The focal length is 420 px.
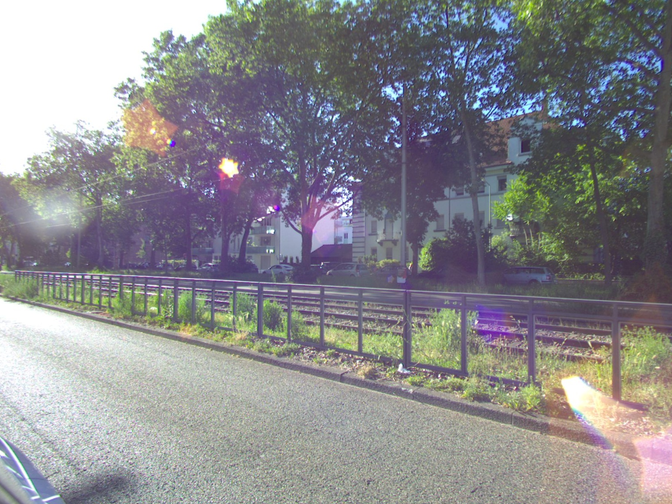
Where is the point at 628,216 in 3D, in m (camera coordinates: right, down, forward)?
(22.37, -2.61, 31.39)

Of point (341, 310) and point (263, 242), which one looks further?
point (263, 242)

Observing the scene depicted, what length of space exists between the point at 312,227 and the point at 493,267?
12.7 meters

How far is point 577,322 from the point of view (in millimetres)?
10008

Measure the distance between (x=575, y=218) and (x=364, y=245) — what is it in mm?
25176

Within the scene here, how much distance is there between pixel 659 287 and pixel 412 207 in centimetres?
1578

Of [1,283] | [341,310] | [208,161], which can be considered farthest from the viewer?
[208,161]

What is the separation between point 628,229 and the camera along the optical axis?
101 feet

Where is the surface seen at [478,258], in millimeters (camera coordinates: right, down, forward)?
(7329, 347, 21404)

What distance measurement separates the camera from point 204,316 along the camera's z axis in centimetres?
878

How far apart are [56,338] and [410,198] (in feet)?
79.0

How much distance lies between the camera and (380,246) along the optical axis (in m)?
50.5

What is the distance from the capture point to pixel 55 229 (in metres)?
73.8

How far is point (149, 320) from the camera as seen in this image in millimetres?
9236

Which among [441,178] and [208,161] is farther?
[208,161]

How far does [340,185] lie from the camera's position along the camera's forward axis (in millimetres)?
37783

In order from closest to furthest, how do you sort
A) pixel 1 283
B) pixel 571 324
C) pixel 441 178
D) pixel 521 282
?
pixel 571 324 < pixel 1 283 < pixel 521 282 < pixel 441 178

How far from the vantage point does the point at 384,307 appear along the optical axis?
13.9 m

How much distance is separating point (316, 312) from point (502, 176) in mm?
34487

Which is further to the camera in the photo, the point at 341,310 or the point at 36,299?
the point at 36,299

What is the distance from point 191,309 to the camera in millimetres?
8369

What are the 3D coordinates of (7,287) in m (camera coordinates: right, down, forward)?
(-14.76, 1.54, 19.61)

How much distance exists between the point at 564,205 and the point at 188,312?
36846mm
